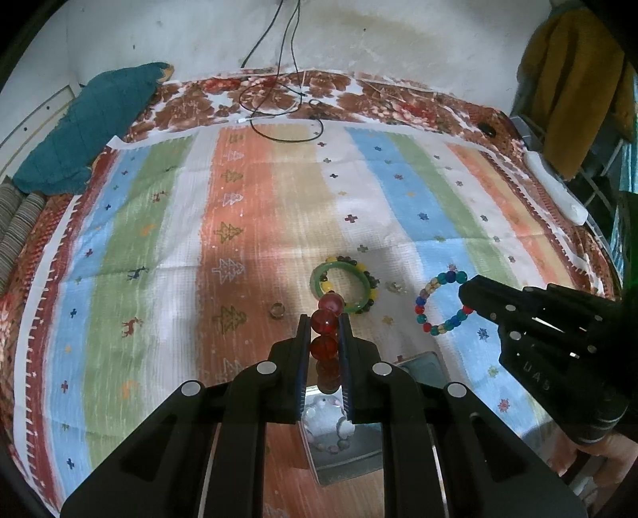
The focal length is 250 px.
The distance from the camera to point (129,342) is 0.221 metres.
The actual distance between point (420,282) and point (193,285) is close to 0.310 metres.
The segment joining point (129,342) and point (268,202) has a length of 0.294 metres.
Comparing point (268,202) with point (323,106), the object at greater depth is point (323,106).
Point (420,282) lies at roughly 0.333 metres from the camera.
